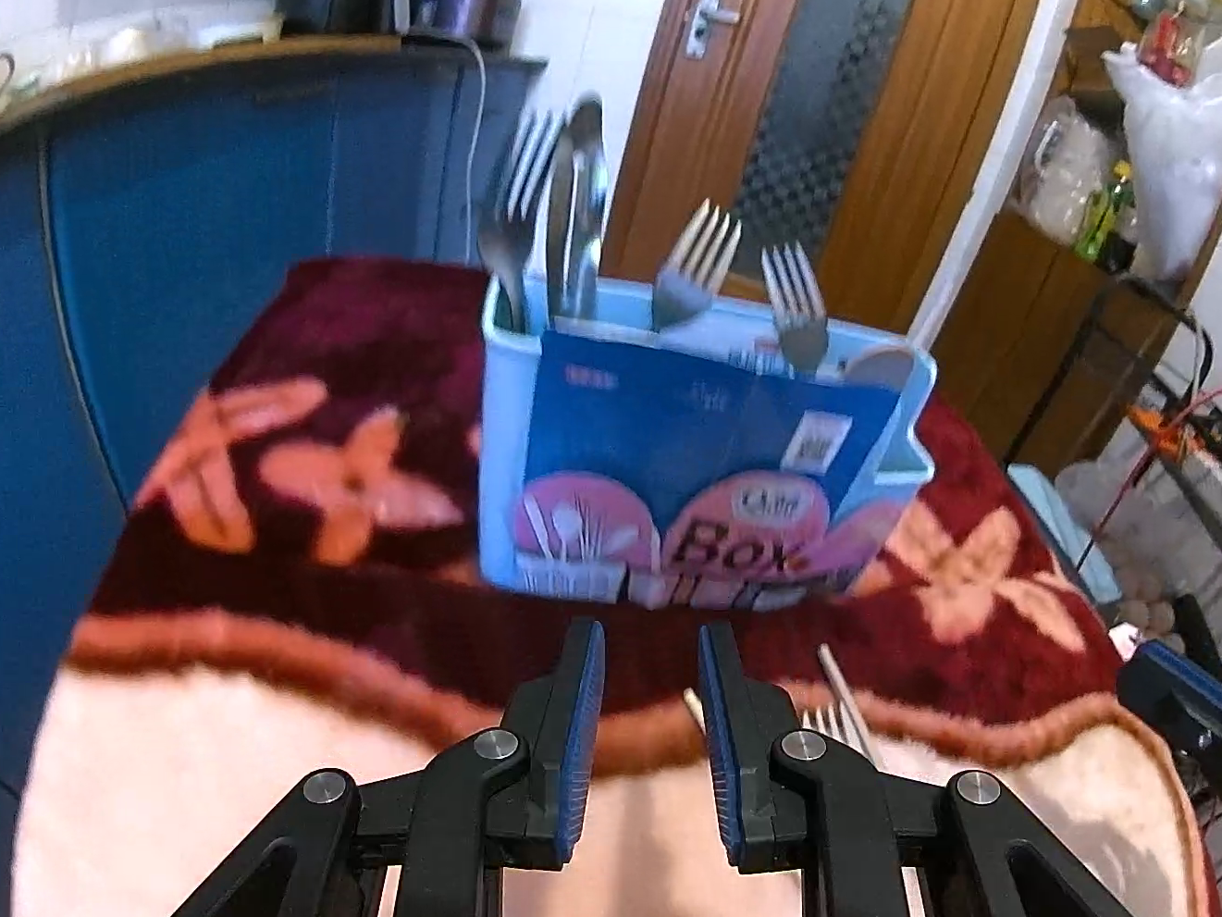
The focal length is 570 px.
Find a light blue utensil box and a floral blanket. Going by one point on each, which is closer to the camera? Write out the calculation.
Light blue utensil box: pixel (697, 447), depth ≈ 18.4 cm
Floral blanket: pixel (318, 428), depth ≈ 26.1 cm
Comparison: 18.4 < 26.1
Answer: light blue utensil box
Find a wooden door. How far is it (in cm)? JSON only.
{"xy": [845, 68], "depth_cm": 104.5}
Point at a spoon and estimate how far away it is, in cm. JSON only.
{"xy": [577, 206], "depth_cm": 18.5}
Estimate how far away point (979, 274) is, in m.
1.143
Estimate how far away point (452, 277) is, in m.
0.426
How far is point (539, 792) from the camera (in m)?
0.071
